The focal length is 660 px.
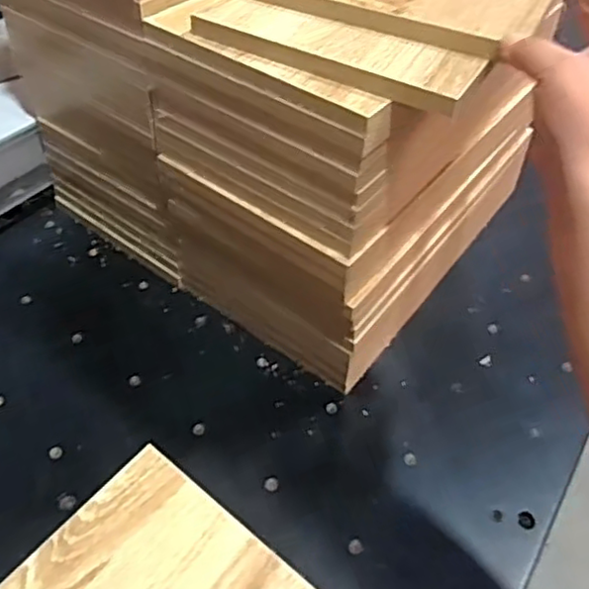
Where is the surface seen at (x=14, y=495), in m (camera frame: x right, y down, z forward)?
(-0.212, 0.147, 0.537)

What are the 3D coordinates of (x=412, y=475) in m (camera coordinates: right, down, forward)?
(0.093, 0.138, 0.553)

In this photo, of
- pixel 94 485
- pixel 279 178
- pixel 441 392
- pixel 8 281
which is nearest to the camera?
pixel 279 178

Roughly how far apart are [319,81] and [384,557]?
1.113ft

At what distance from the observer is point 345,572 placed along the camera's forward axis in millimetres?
501

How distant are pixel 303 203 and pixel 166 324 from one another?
231mm

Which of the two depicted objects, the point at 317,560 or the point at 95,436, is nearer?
the point at 317,560

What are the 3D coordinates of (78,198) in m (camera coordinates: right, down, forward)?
(-0.232, -0.105, 0.705)

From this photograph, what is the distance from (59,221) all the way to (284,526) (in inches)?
15.99

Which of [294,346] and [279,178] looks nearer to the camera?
[279,178]

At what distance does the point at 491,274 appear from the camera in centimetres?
70.2

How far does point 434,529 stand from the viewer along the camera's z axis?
53.0 centimetres

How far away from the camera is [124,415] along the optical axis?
579 millimetres

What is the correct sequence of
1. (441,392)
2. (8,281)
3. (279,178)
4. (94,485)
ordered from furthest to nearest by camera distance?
(8,281) > (441,392) > (94,485) > (279,178)

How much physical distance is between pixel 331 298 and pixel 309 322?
0.199 ft

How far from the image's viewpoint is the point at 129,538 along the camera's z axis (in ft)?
1.643

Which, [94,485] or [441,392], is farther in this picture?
[441,392]

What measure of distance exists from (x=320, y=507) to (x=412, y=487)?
7.4cm

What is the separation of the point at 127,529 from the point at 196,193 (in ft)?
0.825

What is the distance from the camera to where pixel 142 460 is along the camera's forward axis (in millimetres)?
538

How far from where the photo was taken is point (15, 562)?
510mm

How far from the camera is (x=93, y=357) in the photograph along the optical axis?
618 millimetres

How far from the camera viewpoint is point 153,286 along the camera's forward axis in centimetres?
67.2
